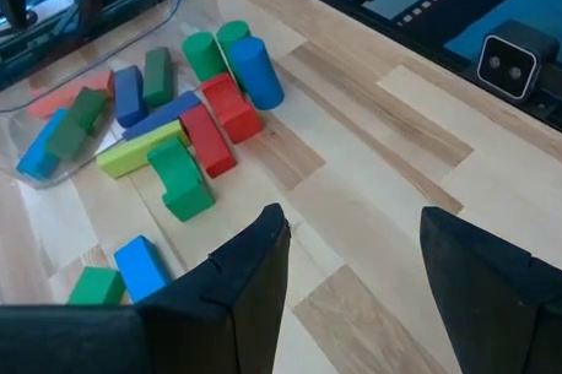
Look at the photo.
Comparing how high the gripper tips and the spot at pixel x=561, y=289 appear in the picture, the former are higher.
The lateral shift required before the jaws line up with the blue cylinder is 7 centimetres left.
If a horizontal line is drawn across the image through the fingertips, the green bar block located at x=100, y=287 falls below it.
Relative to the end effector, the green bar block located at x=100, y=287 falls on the left.
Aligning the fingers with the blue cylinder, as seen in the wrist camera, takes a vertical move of 2 centimetres up.
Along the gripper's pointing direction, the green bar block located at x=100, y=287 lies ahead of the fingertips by 13 centimetres.
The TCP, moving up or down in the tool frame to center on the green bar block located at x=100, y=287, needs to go 12 centimetres down.
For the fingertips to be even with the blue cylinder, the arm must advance 24 centimetres.
